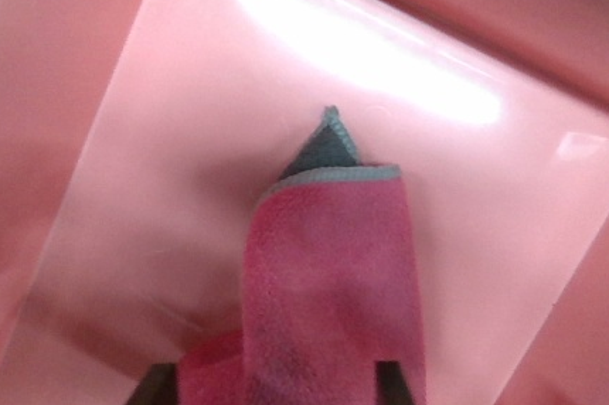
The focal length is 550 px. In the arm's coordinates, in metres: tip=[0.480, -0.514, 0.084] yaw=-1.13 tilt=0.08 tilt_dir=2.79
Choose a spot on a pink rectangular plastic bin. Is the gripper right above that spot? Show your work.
Pink rectangular plastic bin: pixel (155, 13)
Where the gripper would land: (280, 369)
Gap right in the picture: about -0.056 m
Gap up in the picture: about 0.118 m
Picture right, in the arm's axes = (cos(yaw), sin(yaw)) = (cos(-1.13), sin(-1.13)) = (0.427, -0.904)
Picture up, in the arm's axes = (-sin(yaw), cos(yaw)) = (0.904, 0.427)
Move = gap right * picture right + gap up * picture up = -0.056 * (0.427, -0.904) + 0.118 * (0.904, 0.427) = (0.083, 0.101) m
Goal = tip + move = (0.480, -0.514) + (0.083, 0.101) = (0.563, -0.413) m
Length of the move = sqrt(0.083^2 + 0.101^2) = 0.131 m
Lined up (within 0.02 m)? 0.131 >= 0.02, so no
